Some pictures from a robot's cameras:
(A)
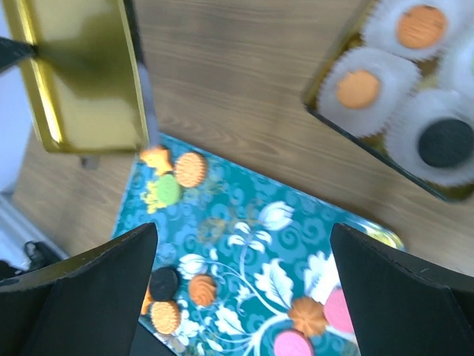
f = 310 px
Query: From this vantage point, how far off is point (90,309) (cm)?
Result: 8.9
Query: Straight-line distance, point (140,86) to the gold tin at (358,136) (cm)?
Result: 20.4
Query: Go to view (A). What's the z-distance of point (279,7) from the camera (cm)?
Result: 37.2
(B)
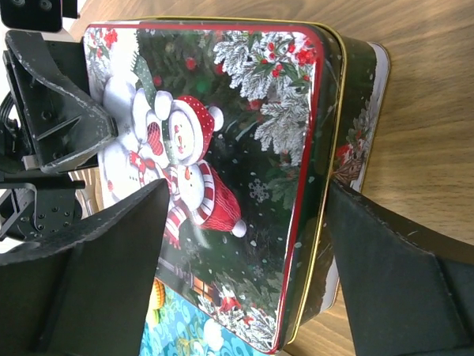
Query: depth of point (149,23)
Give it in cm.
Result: 17.3
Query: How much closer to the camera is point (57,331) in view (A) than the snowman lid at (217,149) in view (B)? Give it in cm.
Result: 7.5
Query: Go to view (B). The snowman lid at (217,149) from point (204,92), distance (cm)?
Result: 2.8
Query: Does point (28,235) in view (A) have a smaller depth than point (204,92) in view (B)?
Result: Nope
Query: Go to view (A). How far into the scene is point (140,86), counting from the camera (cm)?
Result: 21.1
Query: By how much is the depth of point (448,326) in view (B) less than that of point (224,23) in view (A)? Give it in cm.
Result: 35.4
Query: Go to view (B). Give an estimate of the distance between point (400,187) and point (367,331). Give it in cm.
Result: 8.4
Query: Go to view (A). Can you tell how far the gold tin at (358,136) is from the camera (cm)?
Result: 29.8
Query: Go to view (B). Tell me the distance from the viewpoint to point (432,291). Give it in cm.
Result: 6.4
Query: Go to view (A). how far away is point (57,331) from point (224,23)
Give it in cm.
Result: 41.7
